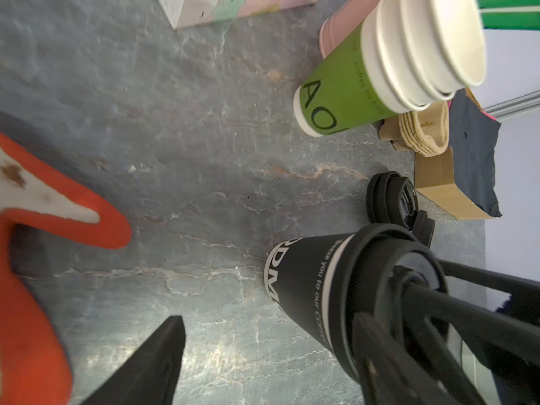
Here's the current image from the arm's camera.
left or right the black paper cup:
right
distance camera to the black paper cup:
14.2 cm
